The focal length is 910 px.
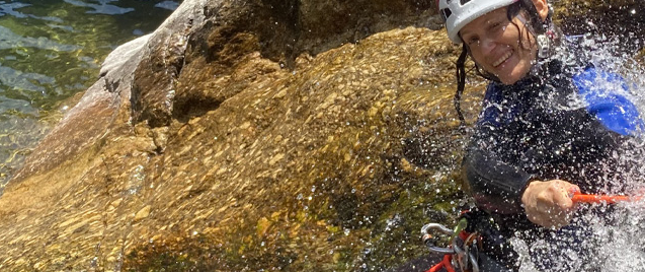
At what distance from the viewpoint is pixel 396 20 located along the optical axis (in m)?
6.17

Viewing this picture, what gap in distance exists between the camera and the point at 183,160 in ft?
21.4

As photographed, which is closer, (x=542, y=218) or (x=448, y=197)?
(x=542, y=218)

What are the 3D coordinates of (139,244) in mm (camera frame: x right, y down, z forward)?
(-1115, 661, 5770)

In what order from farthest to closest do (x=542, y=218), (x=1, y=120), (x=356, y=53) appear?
(x=1, y=120) > (x=356, y=53) > (x=542, y=218)

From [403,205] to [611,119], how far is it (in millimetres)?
1689

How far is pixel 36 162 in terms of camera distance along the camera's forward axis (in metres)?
8.51

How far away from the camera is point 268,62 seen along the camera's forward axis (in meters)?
6.83

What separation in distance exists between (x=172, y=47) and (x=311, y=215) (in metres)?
2.63

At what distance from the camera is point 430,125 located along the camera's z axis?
5029 mm

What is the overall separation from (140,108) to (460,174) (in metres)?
3.37

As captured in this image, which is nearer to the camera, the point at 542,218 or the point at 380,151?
the point at 542,218

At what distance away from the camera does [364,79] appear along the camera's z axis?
5665 mm

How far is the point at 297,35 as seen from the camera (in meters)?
6.70

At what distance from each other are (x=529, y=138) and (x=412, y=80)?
1713 mm

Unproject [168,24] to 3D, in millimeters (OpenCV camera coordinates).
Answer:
(-1258, -921, 7636)

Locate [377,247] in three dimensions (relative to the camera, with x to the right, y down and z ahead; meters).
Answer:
(0.31, 0.62, 5.13)

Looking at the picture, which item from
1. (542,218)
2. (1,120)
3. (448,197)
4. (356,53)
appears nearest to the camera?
(542,218)

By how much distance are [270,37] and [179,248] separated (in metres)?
1.93

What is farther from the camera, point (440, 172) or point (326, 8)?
point (326, 8)

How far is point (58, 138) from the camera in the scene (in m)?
8.71

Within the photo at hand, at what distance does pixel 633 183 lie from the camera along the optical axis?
12.4 ft

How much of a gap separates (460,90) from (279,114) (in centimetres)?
208
